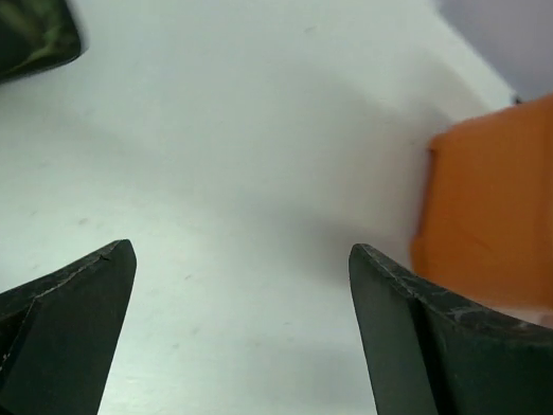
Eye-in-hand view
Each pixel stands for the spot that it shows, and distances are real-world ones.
The direct distance between the spot at (486, 40) and the spot at (16, 274) works out to 754 millimetres.
The direct distance between the spot at (285, 173) and the spot at (441, 361) works out to 342 millimetres.
The direct distance between the spot at (47, 383) and the spot at (346, 191) works out to 403 millimetres.
